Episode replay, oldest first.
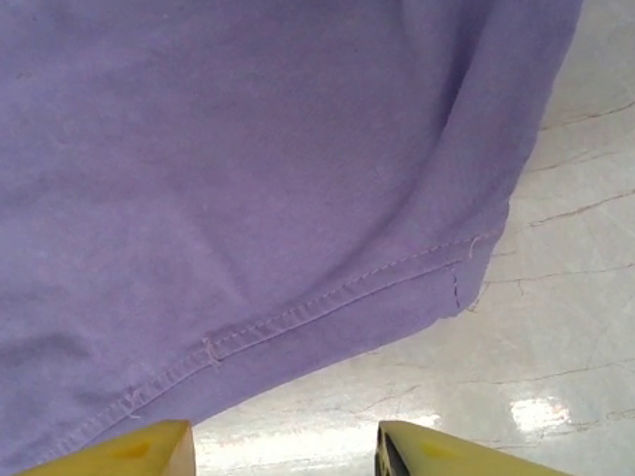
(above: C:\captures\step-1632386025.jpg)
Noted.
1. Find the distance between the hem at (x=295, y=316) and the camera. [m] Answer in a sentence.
The distance between the lens and the hem at (x=295, y=316) is 0.183 m.
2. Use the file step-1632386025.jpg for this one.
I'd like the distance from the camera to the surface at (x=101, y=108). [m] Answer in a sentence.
In camera coordinates, the surface at (x=101, y=108) has a depth of 0.179 m.
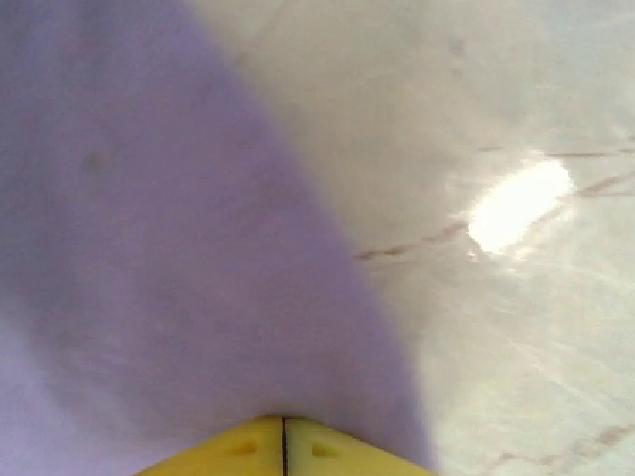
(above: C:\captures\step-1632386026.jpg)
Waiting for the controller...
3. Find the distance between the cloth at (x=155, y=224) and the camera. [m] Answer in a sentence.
The range from the camera to the cloth at (x=155, y=224) is 0.079 m.
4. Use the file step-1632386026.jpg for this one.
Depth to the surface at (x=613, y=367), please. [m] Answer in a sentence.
The depth of the surface at (x=613, y=367) is 0.091 m.
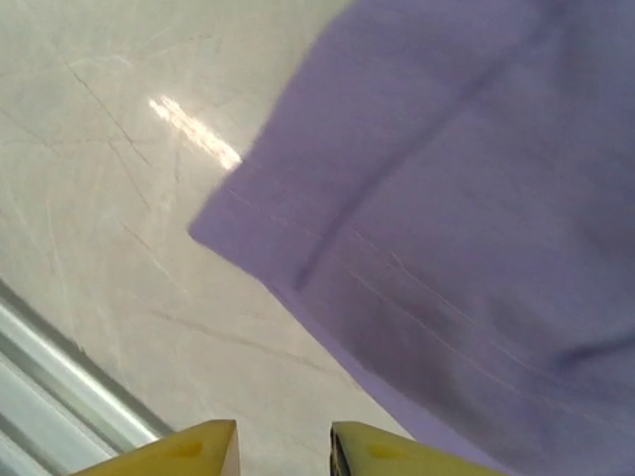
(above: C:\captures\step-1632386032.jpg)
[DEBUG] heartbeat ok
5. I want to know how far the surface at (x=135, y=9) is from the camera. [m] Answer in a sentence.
Along the camera's viewing axis, the surface at (x=135, y=9) is 0.124 m out.
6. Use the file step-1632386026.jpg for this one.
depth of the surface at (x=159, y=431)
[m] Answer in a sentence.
The estimated depth of the surface at (x=159, y=431) from the camera is 0.093 m.
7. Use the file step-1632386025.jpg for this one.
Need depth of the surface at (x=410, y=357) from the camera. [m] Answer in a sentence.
The depth of the surface at (x=410, y=357) is 0.181 m.
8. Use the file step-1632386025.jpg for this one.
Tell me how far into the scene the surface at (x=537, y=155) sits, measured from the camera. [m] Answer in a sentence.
Measured from the camera, the surface at (x=537, y=155) is 0.168 m away.
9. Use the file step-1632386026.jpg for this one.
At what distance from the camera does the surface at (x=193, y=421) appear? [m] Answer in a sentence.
The surface at (x=193, y=421) lies at roughly 0.093 m from the camera.
